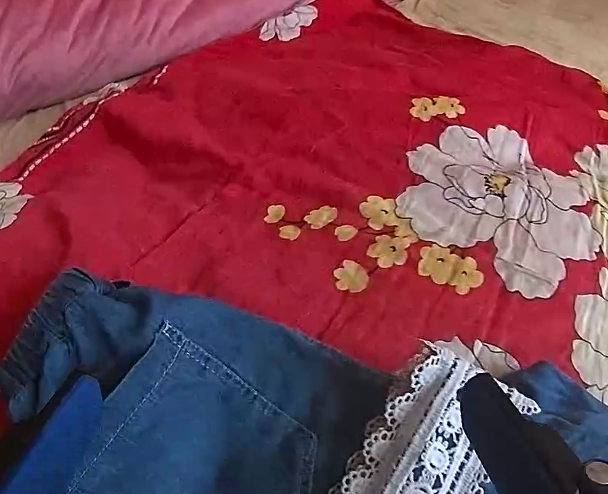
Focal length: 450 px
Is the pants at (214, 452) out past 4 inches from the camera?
Yes
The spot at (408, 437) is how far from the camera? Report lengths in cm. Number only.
18
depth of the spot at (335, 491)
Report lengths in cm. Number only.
18
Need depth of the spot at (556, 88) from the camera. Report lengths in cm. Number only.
42
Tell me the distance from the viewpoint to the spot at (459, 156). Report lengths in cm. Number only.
34
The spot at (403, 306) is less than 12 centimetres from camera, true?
No
